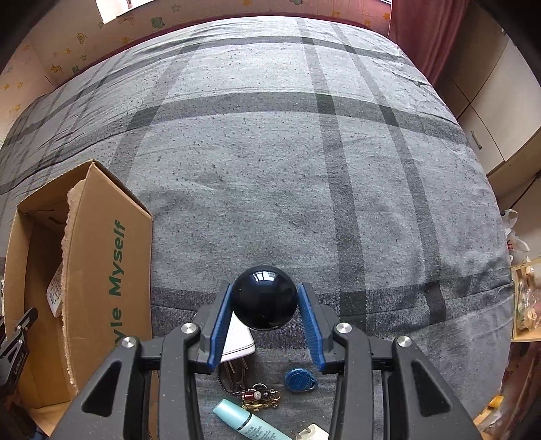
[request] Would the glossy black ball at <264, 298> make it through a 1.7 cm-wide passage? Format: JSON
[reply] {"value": false}
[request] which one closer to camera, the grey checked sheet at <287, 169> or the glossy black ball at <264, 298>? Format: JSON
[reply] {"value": "glossy black ball"}
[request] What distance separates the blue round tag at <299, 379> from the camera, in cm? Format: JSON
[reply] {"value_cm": 16.0}
